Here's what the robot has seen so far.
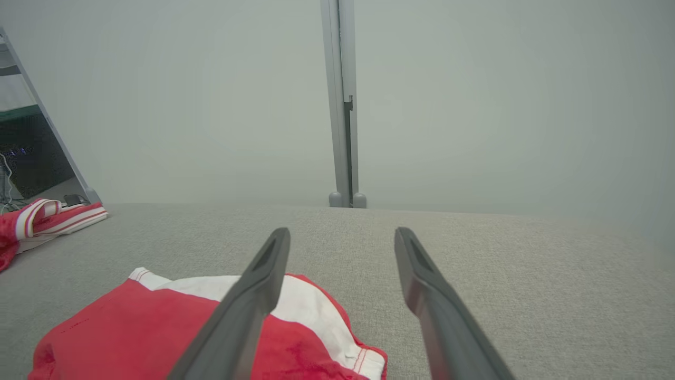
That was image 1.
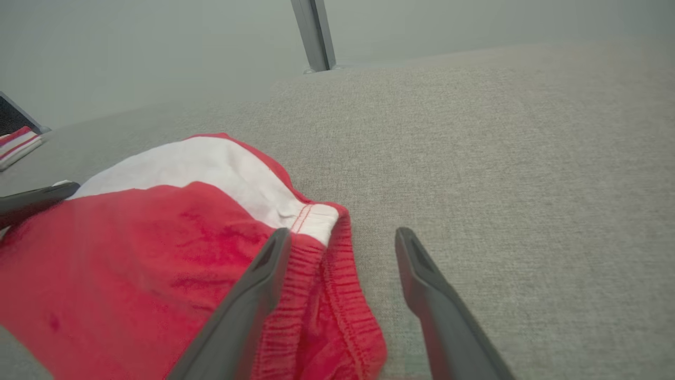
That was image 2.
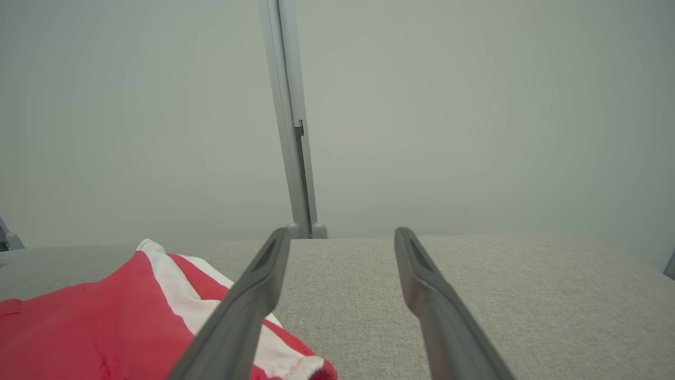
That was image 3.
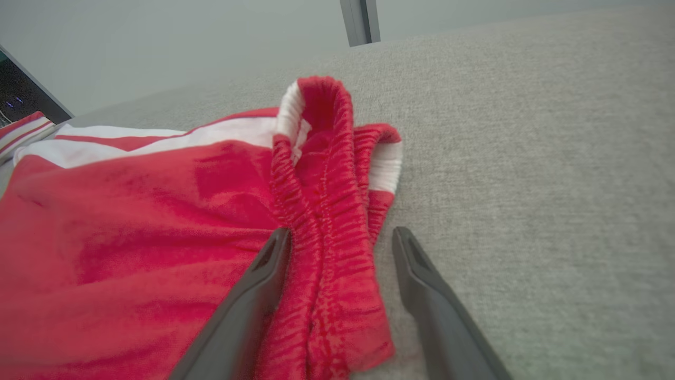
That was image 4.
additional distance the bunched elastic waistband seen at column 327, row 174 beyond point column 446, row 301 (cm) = 2.6
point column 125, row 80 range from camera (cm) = 72.0
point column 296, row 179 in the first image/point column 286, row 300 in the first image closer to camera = point column 286, row 300 in the first image
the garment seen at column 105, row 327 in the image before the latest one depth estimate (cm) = 21.3
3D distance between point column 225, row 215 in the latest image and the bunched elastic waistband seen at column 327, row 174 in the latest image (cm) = 4.5
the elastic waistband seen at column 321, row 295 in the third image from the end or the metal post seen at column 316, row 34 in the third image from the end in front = elastic waistband
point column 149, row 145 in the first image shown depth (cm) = 82.8
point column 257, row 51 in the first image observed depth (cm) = 62.6
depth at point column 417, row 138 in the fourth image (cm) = 12.6
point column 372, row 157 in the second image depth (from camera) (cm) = 19.2
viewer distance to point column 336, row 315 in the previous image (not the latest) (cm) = 22.7
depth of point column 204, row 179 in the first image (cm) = 85.2
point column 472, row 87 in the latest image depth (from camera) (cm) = 14.2
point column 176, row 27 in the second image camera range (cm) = 58.4
